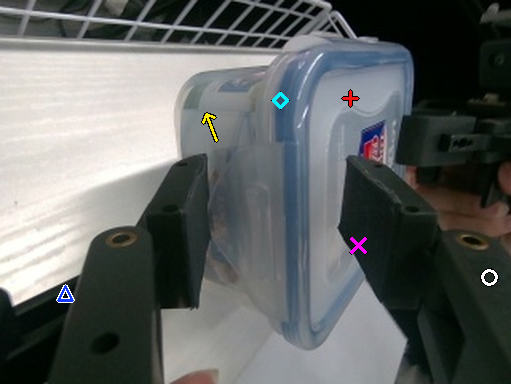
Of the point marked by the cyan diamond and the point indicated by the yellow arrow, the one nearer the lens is the point marked by the cyan diamond.
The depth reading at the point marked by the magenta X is 9.8 cm.
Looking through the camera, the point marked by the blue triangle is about 6.9 cm away.
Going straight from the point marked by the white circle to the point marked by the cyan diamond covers 6.5 cm.
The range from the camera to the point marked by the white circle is 6.1 cm.
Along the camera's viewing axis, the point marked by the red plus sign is 13.4 cm out.
